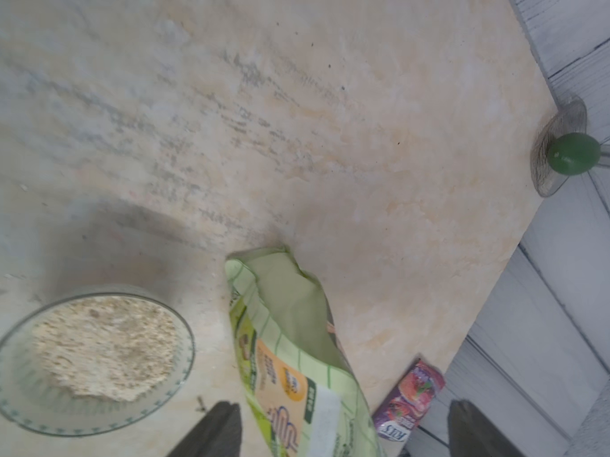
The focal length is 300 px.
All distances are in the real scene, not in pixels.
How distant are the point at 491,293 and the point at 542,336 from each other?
113 mm

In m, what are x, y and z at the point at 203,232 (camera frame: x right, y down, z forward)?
(-0.092, 0.005, 0.289)

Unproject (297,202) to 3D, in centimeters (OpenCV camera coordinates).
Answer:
(-0.6, -2.5, 32.0)

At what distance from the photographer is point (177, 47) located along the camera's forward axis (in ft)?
0.779

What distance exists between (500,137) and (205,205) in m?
0.427

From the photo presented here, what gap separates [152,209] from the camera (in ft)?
0.870

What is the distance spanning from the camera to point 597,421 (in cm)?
44.8

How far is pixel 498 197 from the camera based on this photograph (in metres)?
0.475

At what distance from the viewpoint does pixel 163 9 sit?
0.746 ft

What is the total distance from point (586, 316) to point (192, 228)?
0.655 meters

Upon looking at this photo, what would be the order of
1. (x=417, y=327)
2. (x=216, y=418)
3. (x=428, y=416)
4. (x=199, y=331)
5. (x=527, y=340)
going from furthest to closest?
1. (x=428, y=416)
2. (x=527, y=340)
3. (x=417, y=327)
4. (x=199, y=331)
5. (x=216, y=418)

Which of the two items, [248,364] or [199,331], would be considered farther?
[199,331]

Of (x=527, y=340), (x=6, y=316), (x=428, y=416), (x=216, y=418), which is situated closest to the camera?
(x=216, y=418)

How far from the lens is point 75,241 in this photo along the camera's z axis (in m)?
0.250

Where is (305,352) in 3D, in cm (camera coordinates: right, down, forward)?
(0.1, 8.1, 20.7)

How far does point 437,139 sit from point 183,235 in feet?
1.038

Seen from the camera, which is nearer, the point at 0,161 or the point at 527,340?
the point at 0,161

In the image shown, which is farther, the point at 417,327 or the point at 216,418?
the point at 417,327

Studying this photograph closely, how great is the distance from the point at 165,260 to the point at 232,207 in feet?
0.239

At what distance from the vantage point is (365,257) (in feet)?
1.268

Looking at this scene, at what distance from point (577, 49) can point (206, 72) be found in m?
0.481

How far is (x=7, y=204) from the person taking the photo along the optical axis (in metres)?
0.227

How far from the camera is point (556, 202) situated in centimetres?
54.0
